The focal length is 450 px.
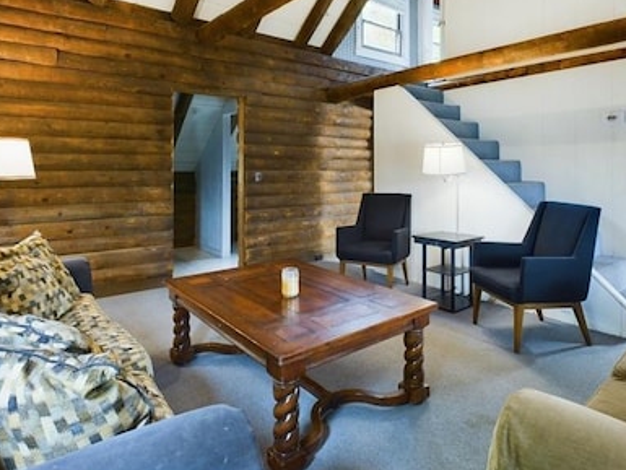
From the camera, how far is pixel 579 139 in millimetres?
4397

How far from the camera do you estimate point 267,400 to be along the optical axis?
97.5 inches

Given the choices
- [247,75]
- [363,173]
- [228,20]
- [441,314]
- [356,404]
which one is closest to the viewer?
[356,404]

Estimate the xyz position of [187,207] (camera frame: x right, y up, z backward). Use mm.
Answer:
(-2027, 467, -7408)

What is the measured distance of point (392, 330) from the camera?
2.20 metres

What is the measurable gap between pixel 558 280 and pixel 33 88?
4.66m

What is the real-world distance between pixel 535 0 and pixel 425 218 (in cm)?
270

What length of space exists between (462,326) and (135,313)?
272cm

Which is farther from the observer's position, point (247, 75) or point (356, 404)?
point (247, 75)

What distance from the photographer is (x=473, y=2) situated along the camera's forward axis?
5394 millimetres

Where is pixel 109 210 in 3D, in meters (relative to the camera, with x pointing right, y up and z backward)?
(-2.06, 0.26, -4.67)

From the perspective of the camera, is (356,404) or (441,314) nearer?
(356,404)

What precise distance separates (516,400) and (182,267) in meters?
5.20

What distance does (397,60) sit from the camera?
756 cm

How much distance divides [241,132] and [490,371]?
402cm

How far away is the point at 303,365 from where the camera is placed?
187cm

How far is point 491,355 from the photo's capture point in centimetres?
298

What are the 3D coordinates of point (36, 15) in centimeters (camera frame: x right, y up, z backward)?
(-252, 201, -411)

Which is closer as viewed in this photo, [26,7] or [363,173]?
[26,7]

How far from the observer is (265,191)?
5.86 m

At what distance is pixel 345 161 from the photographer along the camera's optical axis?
6777mm

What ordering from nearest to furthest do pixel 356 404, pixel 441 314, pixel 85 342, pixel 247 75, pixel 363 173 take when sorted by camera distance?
pixel 85 342, pixel 356 404, pixel 441 314, pixel 247 75, pixel 363 173

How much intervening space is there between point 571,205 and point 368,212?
2.24 metres
